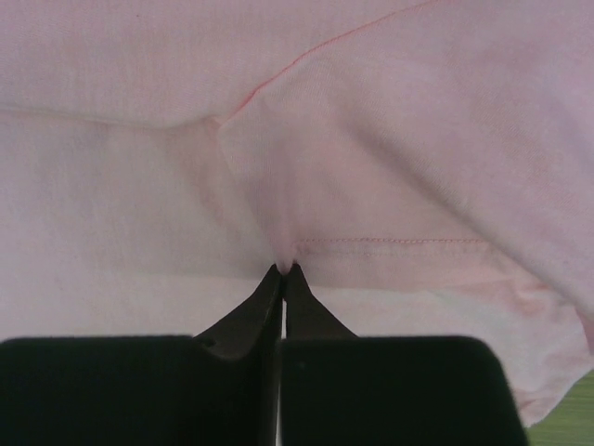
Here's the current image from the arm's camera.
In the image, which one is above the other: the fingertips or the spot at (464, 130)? The spot at (464, 130) appears above the fingertips in the image.
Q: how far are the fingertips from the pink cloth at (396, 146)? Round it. It's 7 cm.
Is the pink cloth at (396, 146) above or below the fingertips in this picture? The pink cloth at (396, 146) appears above the fingertips in the picture.
